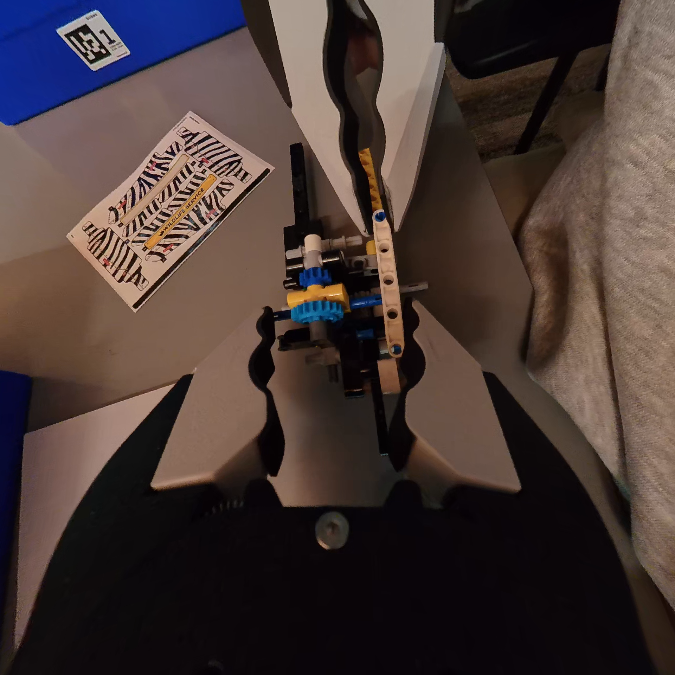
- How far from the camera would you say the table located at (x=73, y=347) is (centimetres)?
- Somewhere near 20.2 centimetres.
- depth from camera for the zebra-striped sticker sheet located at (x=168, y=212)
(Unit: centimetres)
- I'd say 21.9 centimetres.
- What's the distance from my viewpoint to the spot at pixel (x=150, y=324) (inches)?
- Somewhere near 7.7 inches.
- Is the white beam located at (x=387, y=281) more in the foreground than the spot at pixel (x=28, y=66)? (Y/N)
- Y
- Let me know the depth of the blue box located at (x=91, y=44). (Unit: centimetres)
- 24.2 centimetres from the camera.
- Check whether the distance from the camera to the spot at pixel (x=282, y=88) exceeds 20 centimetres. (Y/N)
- N
